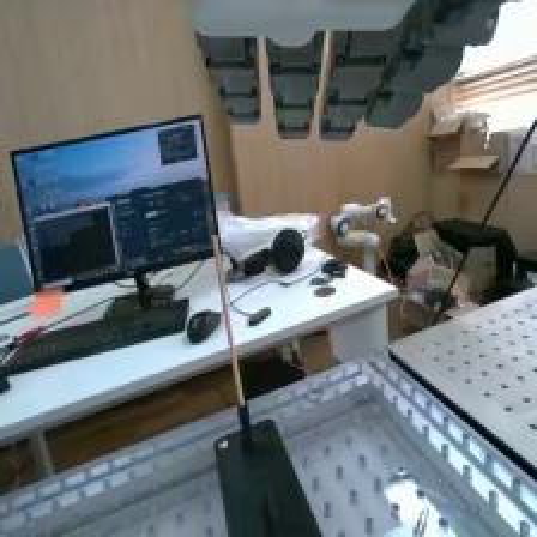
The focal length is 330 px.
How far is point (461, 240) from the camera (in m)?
2.29
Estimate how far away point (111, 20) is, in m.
2.41
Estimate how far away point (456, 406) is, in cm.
36.1
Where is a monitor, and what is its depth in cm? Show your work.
Position in the image: (118, 204)
Endpoints: (24, 233), (212, 199)
Apparent size = √((212 - 24)² + (233 - 199)²) = 191 px
True size ≈ 54.9 cm
Depth = focal length · true size / apparent size = 330 · 54.9 / 191 = 94.9 cm
